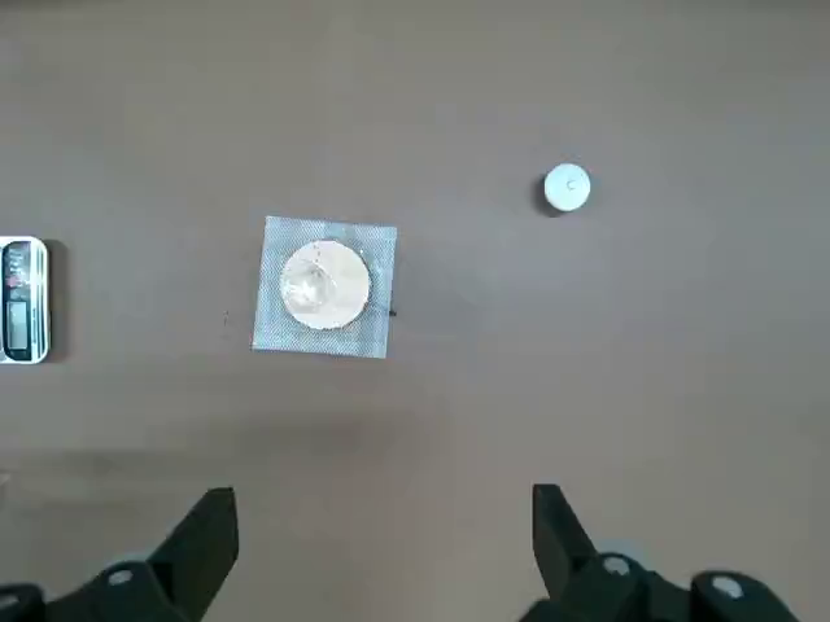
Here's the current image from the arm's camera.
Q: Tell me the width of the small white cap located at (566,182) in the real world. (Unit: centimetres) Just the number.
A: 5.0
